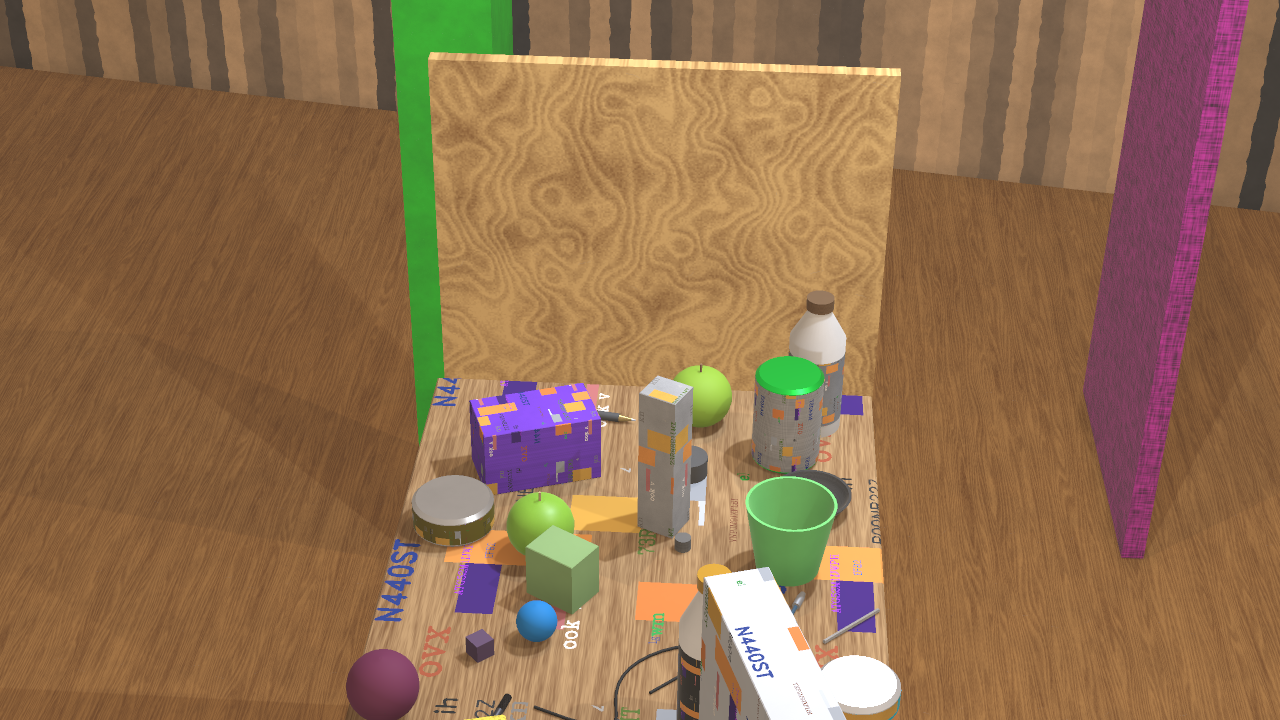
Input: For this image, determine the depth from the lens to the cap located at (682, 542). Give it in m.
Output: 2.01m
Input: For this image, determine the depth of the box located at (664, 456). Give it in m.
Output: 1.98m
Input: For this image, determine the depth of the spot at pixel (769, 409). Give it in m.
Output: 2.09m
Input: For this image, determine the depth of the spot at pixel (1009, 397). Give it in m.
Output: 3.89m
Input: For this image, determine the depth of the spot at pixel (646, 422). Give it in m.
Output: 1.97m
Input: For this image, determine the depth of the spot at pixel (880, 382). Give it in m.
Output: 3.93m
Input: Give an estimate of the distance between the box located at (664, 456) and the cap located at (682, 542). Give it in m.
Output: 0.09m
